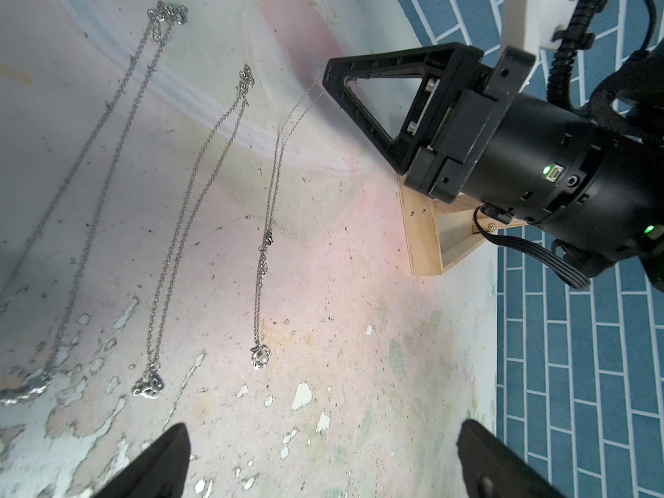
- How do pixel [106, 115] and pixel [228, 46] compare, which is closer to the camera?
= pixel [106, 115]
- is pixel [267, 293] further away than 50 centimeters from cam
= no
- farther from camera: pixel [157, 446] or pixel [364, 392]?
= pixel [364, 392]
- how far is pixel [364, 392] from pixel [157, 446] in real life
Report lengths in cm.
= 22.5
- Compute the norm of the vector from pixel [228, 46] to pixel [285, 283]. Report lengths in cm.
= 15.5
